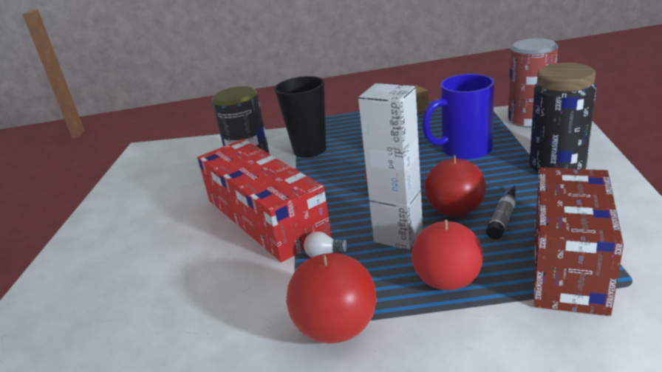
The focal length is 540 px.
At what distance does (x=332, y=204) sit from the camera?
0.718 meters

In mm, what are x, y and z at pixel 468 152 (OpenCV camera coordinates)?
(195, -48, 773)

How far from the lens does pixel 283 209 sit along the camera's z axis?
1.959 feet

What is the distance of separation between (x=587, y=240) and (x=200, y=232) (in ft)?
1.492

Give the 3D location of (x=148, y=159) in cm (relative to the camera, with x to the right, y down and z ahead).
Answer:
(-30.9, -4.6, 91.9)

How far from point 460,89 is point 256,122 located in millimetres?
303

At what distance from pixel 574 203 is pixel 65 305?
0.546 m

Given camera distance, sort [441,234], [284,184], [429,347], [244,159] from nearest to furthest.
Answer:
[429,347] < [441,234] < [284,184] < [244,159]

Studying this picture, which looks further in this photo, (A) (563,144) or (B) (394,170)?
(A) (563,144)

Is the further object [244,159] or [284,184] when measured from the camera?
[244,159]

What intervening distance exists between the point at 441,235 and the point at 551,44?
1.396ft

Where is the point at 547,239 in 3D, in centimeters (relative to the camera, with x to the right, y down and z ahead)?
(18.8, 4.6, 47.1)

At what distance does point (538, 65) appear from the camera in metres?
0.785

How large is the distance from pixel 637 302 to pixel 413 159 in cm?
25.0

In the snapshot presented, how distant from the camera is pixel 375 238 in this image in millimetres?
630

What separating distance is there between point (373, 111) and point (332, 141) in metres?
0.345

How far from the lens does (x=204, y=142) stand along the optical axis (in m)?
0.951

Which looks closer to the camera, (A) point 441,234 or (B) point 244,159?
(A) point 441,234

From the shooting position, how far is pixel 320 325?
0.468 m

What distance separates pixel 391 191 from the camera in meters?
0.584

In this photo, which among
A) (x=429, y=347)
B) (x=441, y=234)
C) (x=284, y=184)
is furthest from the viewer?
(x=284, y=184)

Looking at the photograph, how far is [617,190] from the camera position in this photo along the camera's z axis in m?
0.665

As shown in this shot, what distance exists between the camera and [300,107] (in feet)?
2.608
